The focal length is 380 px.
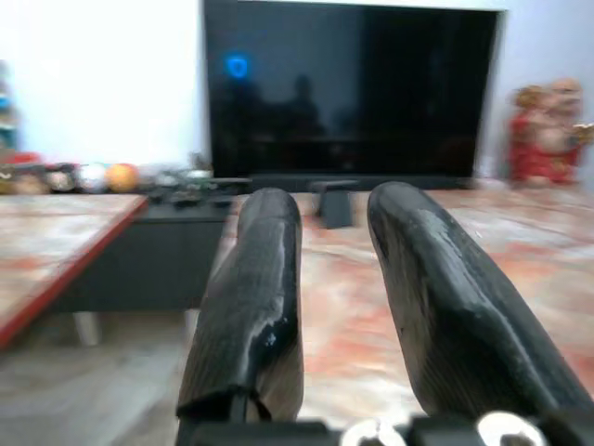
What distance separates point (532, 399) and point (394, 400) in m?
0.250

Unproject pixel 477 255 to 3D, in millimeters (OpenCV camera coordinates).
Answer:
(35, 7, 72)

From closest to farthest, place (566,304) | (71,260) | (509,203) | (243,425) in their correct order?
(243,425)
(566,304)
(71,260)
(509,203)

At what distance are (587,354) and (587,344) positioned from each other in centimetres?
1.9

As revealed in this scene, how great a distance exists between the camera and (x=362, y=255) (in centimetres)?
55.4

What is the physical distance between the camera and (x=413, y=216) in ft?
0.255

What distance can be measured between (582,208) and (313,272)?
0.689 meters

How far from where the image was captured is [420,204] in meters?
0.080

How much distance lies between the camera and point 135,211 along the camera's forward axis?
2.645 ft

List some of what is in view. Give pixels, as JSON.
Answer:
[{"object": "dark television screen", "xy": [353, 88]}]

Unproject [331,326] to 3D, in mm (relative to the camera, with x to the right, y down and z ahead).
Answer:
(37, 112, 385)

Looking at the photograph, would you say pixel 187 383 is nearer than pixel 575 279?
Yes

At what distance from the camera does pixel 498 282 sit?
75mm

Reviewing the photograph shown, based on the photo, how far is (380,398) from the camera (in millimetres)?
293

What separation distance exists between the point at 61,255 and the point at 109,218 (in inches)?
7.42

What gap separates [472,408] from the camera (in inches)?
3.19

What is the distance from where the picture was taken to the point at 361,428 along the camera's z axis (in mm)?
72

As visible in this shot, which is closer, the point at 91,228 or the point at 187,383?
the point at 187,383
